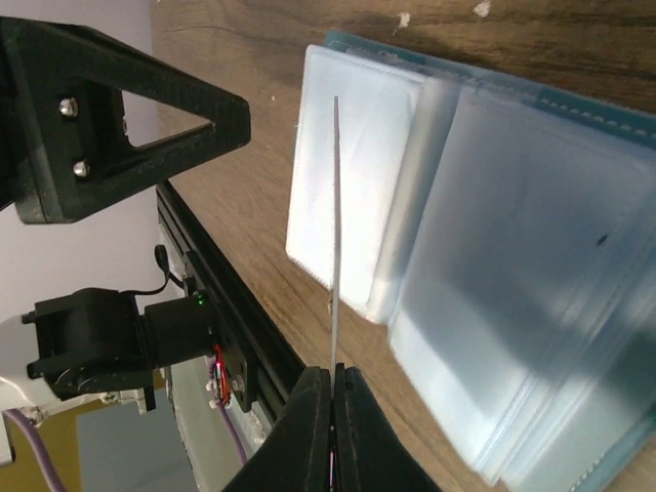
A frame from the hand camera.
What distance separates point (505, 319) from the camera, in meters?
0.102 m.
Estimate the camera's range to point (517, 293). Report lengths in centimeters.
9.8 cm.
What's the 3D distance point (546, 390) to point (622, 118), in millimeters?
65 mm.
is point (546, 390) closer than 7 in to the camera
Yes.
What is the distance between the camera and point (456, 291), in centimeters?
11.6 cm.
